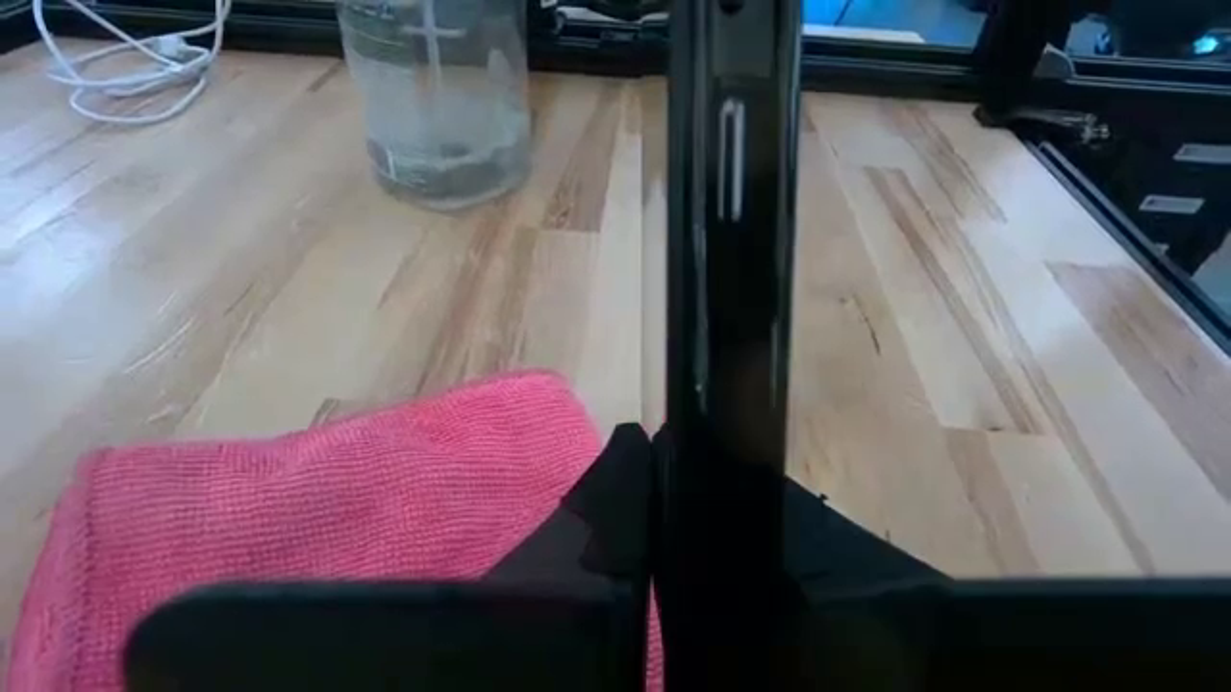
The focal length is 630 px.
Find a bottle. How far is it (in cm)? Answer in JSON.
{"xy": [433, 50], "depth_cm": 28.1}
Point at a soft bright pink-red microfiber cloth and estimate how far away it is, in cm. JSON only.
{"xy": [399, 493], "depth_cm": 17.8}
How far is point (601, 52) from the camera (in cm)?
48.0
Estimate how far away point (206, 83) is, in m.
0.444
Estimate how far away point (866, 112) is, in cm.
45.9
